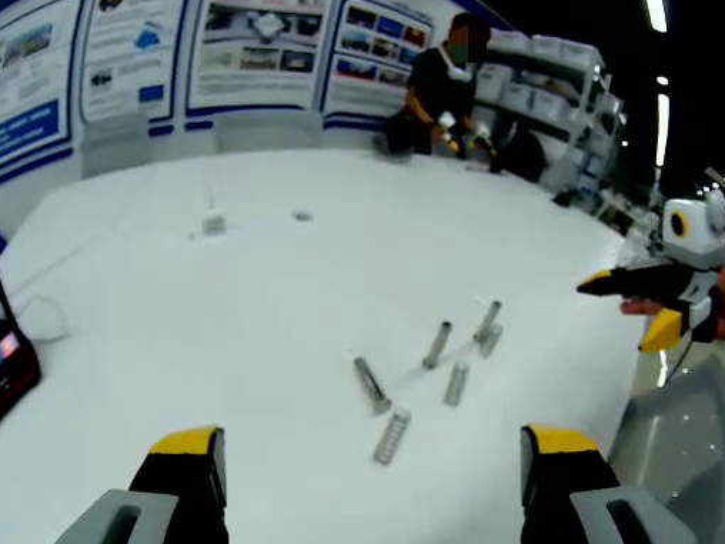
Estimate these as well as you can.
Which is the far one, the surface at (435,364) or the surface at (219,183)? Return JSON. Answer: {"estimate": "surface at (219,183)"}
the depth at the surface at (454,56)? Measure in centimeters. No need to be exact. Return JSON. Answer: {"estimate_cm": 126}
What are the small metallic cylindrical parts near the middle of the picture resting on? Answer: The white table
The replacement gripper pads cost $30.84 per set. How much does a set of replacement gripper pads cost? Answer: A set of replacement gripper pads costs $30.84.
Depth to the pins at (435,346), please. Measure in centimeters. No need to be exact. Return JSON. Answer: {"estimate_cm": 29}
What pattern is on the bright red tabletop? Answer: The tabletop is not red; it is plain white.
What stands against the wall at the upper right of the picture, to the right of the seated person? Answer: A shelving rack holding bins
